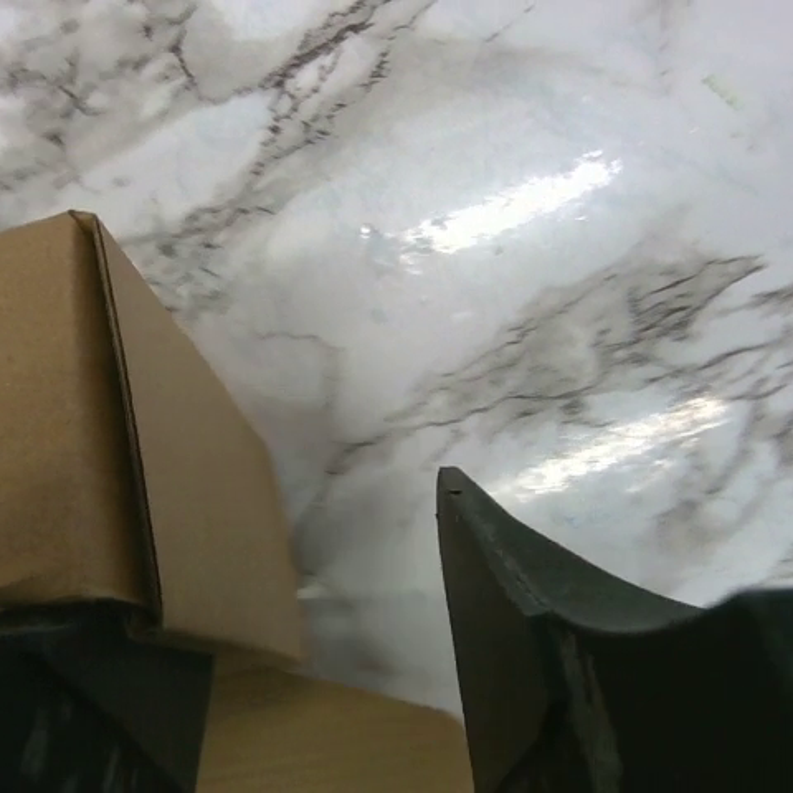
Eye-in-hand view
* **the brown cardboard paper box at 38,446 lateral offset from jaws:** Left by 35 millimeters.
